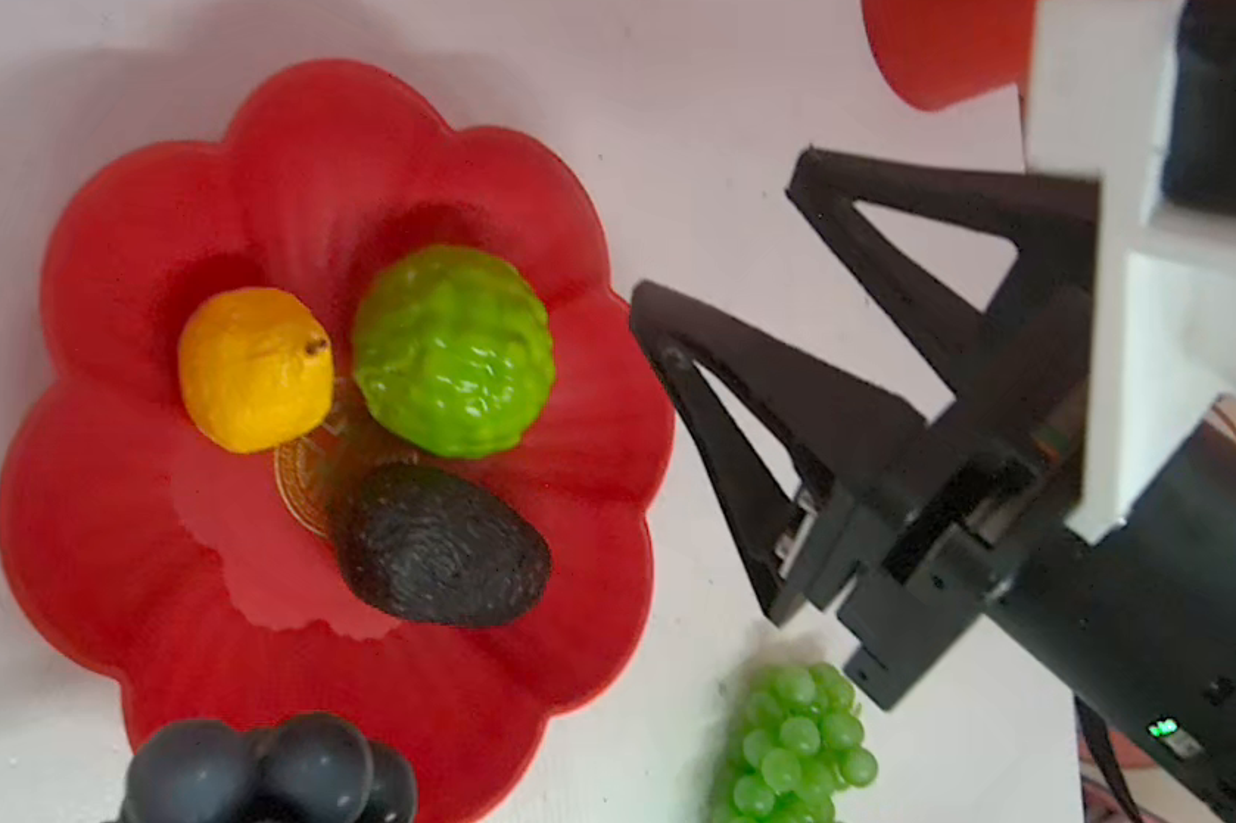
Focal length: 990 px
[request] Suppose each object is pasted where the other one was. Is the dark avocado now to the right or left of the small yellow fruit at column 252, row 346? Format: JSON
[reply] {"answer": "left"}
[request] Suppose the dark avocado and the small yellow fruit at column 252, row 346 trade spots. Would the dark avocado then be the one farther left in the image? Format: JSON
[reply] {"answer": "yes"}
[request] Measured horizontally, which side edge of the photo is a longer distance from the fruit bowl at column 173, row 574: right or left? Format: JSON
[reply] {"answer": "right"}
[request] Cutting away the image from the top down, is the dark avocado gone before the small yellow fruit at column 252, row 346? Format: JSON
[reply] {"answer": "no"}
